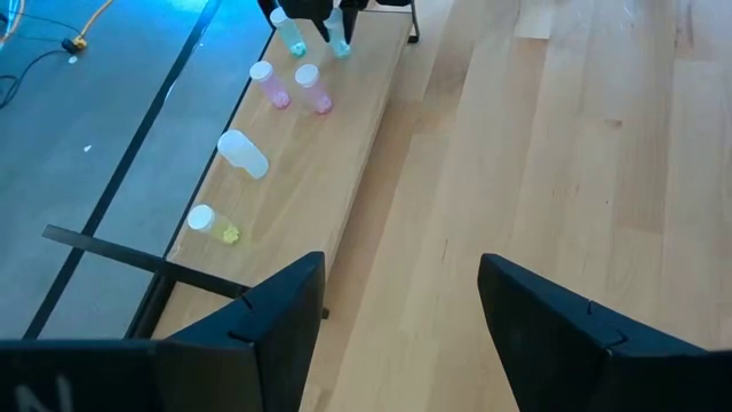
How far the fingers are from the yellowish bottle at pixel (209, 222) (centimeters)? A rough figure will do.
31
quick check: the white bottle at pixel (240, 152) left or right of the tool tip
left
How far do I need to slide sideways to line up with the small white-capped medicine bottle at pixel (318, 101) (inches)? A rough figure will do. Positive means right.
-3
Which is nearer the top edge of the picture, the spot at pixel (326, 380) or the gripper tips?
the gripper tips
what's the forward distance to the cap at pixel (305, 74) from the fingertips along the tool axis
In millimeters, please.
331
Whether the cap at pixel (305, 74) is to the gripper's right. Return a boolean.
false
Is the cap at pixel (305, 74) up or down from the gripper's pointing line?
up
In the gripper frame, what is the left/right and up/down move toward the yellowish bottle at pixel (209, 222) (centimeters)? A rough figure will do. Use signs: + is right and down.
(-17, 8)
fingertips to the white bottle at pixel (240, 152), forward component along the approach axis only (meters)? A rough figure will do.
0.30
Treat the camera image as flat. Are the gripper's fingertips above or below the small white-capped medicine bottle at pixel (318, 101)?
below
